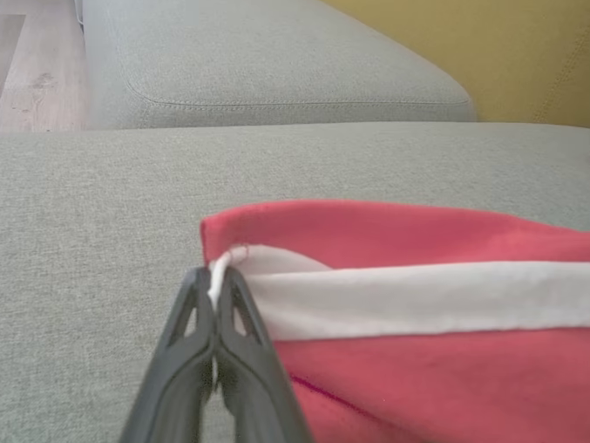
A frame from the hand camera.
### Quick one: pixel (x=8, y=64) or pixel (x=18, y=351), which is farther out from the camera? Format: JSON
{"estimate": "pixel (x=8, y=64)"}

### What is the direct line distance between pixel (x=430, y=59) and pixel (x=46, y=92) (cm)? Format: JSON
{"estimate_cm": 104.6}

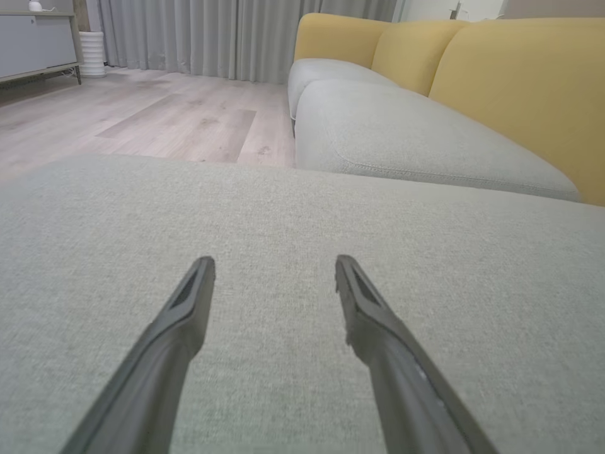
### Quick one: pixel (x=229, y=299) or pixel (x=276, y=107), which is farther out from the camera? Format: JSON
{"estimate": "pixel (x=276, y=107)"}

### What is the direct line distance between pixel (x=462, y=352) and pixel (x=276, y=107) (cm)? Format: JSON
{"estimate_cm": 246.6}

